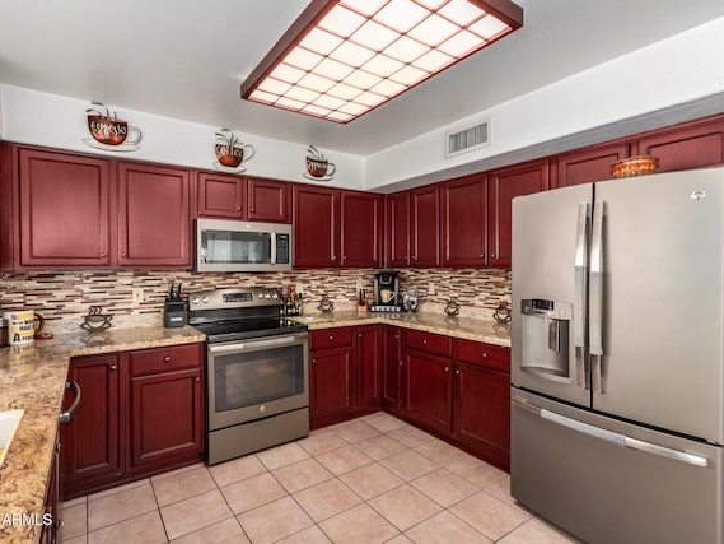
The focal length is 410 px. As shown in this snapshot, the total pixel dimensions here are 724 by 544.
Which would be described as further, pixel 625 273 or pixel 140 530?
pixel 140 530

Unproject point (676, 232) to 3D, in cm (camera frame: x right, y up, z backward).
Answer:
(126, 16, -162)

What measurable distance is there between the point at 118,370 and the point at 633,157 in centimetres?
310

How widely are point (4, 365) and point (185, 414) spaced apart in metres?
1.05

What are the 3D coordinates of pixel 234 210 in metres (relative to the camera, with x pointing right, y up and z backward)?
(-0.99, 0.48, -3.23)

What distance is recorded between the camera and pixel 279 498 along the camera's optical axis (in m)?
2.41

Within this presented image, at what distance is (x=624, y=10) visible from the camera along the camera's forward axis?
5.62ft

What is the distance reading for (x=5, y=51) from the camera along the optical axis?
82.6 inches

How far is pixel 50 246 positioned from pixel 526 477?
3111 millimetres

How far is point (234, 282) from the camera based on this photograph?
3.51m

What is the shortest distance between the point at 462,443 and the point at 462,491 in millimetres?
515

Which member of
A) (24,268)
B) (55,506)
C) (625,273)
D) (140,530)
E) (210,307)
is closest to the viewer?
(55,506)

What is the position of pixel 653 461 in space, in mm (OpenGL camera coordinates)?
(1214, -790, -1696)

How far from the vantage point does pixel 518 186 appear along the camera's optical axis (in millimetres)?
2818

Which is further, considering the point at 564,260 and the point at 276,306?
the point at 276,306

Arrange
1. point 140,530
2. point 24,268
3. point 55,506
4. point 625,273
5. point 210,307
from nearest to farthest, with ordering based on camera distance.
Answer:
point 55,506, point 625,273, point 140,530, point 24,268, point 210,307

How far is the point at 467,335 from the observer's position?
9.26ft

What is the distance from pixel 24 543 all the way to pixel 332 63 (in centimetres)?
195

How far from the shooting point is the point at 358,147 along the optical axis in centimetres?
377

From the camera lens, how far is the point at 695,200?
5.17ft

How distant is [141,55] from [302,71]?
844 millimetres

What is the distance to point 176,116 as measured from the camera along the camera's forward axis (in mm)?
3003

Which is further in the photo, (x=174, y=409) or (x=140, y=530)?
(x=174, y=409)
